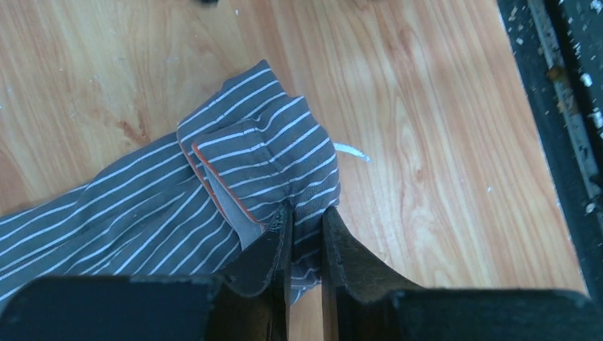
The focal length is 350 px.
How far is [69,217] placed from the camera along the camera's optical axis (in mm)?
155

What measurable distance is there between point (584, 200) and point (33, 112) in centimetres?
31.4

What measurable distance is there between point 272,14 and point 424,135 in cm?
10.1

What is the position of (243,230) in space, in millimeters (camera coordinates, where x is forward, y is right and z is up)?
(151, -25, -26)

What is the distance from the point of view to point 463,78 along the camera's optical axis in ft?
0.60

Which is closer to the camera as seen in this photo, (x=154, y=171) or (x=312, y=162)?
(x=312, y=162)

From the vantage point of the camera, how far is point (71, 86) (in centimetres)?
16.6

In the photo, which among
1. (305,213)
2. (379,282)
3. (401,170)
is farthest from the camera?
(401,170)

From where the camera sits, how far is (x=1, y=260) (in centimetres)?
15.3

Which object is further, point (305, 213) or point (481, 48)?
point (481, 48)

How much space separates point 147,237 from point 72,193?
0.131ft

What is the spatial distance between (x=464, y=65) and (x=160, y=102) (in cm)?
16.0

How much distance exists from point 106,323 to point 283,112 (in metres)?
0.11

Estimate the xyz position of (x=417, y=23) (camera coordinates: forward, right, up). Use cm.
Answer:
(18.2, 6.2, 7.9)

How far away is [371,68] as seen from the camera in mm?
180

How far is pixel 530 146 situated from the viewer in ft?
0.62

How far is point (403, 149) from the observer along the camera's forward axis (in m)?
0.18

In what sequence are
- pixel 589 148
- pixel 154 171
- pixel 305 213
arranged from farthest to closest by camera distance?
1. pixel 589 148
2. pixel 154 171
3. pixel 305 213

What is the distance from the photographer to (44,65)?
165 millimetres

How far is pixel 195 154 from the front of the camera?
138 mm

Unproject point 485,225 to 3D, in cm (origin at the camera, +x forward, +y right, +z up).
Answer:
(18.5, 10.1, -3.0)

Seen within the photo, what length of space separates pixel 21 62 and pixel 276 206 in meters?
0.14

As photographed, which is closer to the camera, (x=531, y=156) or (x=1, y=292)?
(x=1, y=292)
